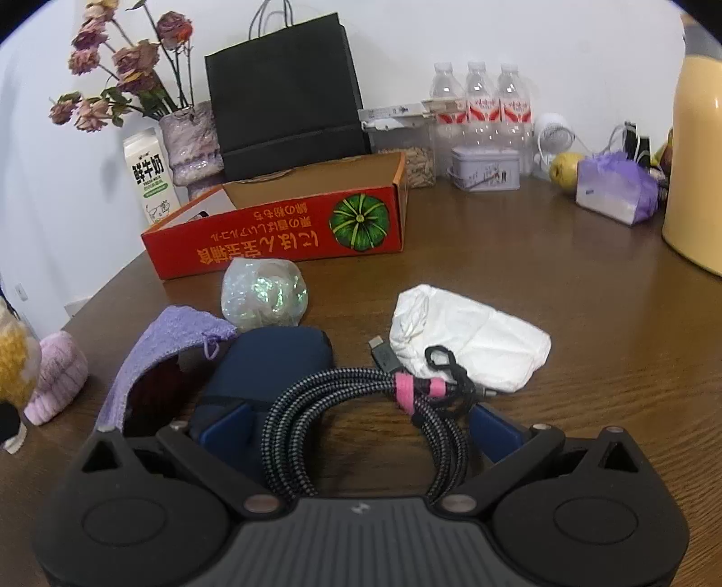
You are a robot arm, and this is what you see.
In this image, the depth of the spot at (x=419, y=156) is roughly 19.3 in.
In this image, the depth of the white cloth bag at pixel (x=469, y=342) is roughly 7.5 in.
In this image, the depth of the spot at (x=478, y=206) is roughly 16.4 in.
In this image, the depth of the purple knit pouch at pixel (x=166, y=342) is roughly 7.4 in.
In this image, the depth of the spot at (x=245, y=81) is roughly 16.7 in.
